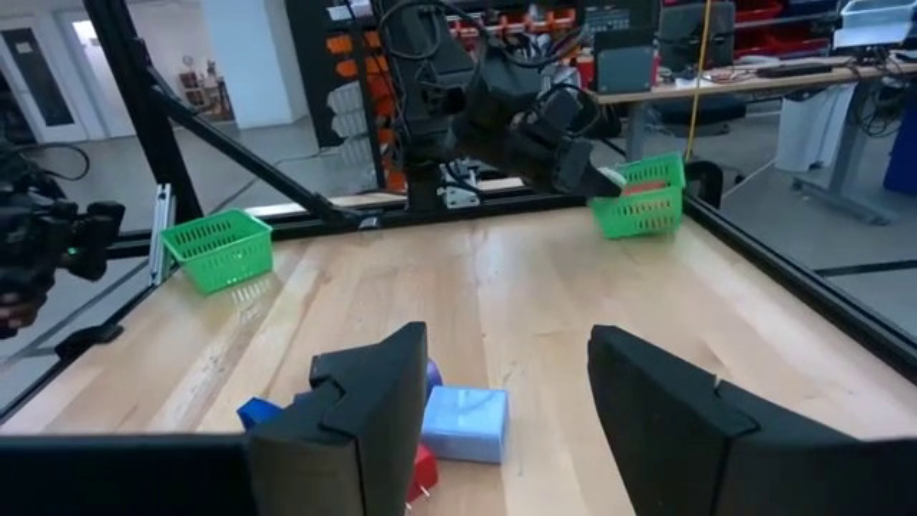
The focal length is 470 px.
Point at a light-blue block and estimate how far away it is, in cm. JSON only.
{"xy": [466, 416], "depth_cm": 30.9}
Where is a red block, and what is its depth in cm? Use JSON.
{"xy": [424, 479], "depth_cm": 28.6}
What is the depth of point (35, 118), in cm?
457.6
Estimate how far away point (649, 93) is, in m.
2.068
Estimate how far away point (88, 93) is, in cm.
460.5
